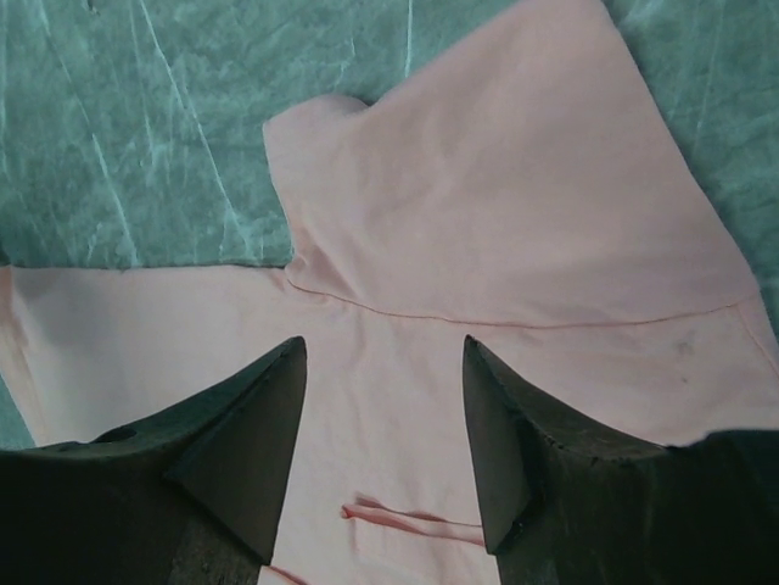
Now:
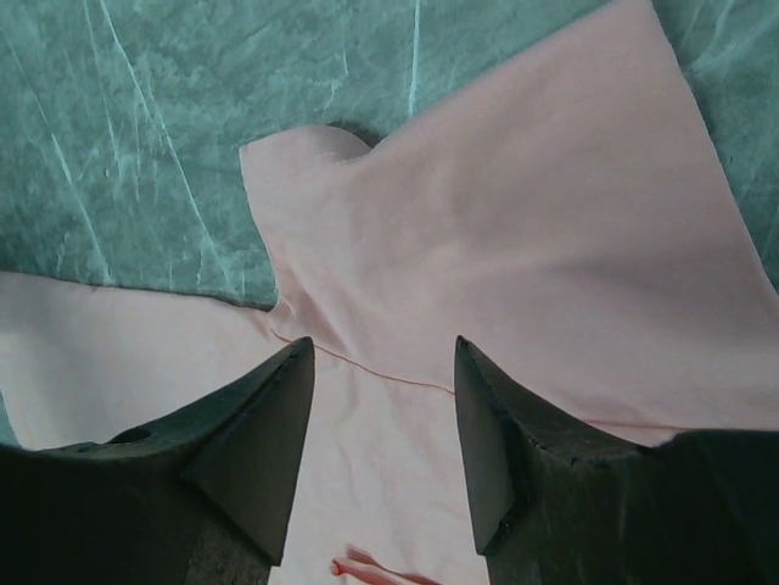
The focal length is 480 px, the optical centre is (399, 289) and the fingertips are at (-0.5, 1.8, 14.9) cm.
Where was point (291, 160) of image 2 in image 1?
[308, 123]
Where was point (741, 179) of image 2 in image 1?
[668, 106]
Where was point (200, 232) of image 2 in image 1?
[224, 206]
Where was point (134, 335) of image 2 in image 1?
[157, 312]
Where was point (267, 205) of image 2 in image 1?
[286, 169]
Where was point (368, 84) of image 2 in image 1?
[371, 61]
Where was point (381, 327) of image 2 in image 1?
[385, 268]
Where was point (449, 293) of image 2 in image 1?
[443, 229]
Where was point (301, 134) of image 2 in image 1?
[316, 102]
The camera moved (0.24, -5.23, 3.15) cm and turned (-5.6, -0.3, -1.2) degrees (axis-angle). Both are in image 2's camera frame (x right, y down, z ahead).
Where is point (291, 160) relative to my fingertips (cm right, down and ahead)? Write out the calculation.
Same point in image 1: (308, 123)
Lens distortion: small
With the camera's turn undone = (308, 123) rotated by (5.6, 0.3, 1.2) degrees = (311, 67)
Disparity in y = 67 - 160 = -93 px
Pixels from centre = 67 - 289 = -222 px
Depth = (focal length · move down - pixels from centre · move ahead) / disparity = (480 · (-5.23) - (-222) · 3.15) / (-93) = (-2510.4 - (-699.3)) / (-93) = -1811.1 / (-93) = 19.5 cm
Right of the camera = (x - centre x) · depth / focal length = (291 - 399) · 19.5 / 480 = -4.4 cm
Down from the camera = (y - centre y) · depth / focal length = (160 - 289) · 19.5 / 480 = -5.2 cm
Offset = (right, down, depth) - fingertips = (-4.4, -5.2, 19.5) - (-0.5, 1.8, 14.9) = (-3.9, -7.0, 4.6) cm
Would the fingertips close on that exact spot? no
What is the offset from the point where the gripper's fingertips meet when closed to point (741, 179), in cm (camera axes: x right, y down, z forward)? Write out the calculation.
Same point in image 1: (668, 106)
Lens distortion: small
With the camera's turn undone = (668, 106) rotated by (5.6, 0.3, 1.2) degrees = (688, 55)
Disparity in y = 55 - 179 = -124 px
Pixels from centre = 55 - 289 = -234 px
Depth = (focal length · move down - pixels from centre · move ahead) / disparity = (480 · (-5.23) - (-234) · 3.15) / (-124) = (-2510.4 - (-737.1)) / (-124) = -1773.3 / (-124) = 14.3 cm
Right of the camera ≈ 10.4 cm
Down from the camera ≈ -3.3 cm
Offset = (right, down, depth) - fingertips = (10.4, -3.3, 14.3) - (-0.5, 1.8, 14.9) = (10.9, -5.1, -0.6) cm
Would the fingertips close on that exact spot? no
